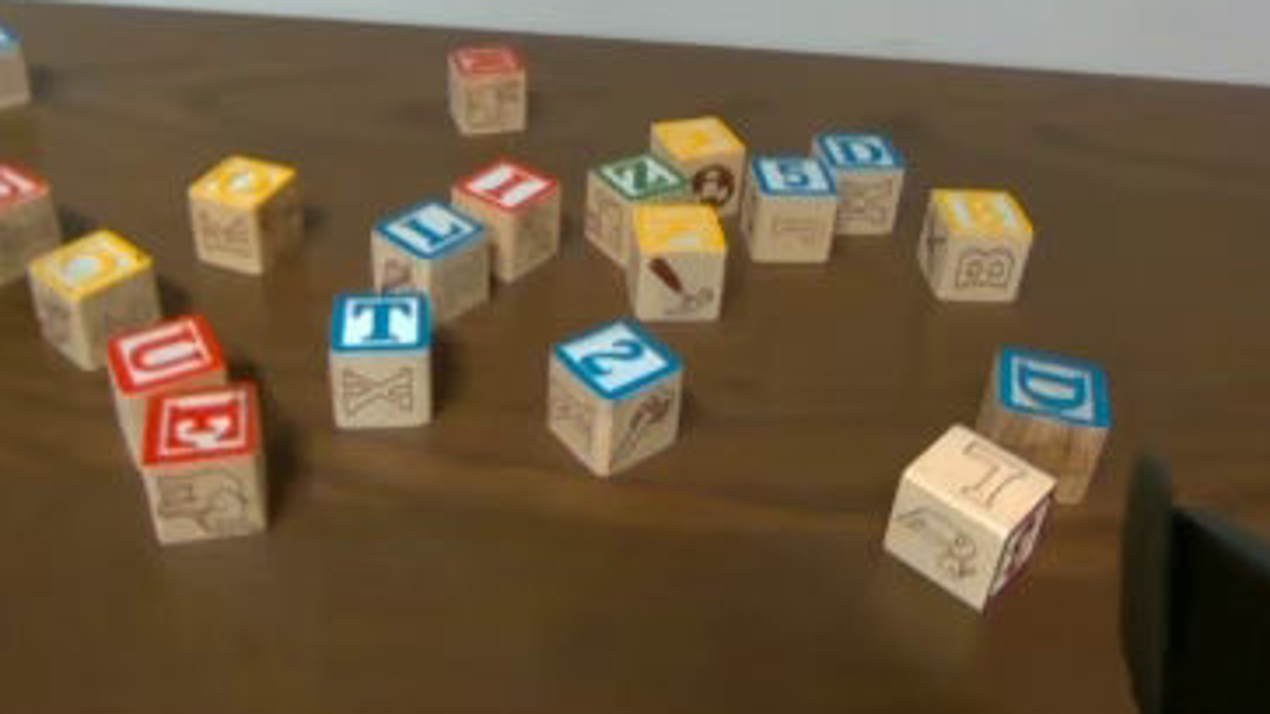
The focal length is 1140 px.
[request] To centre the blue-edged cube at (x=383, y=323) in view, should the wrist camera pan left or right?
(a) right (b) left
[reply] (b) left
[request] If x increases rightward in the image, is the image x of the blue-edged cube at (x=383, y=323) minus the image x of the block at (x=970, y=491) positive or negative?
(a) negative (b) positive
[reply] (a) negative
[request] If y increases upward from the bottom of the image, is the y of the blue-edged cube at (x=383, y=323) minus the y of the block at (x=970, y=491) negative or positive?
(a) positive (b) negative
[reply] (a) positive
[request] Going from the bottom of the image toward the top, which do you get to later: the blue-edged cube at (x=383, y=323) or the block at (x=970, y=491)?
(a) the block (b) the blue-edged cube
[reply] (b) the blue-edged cube
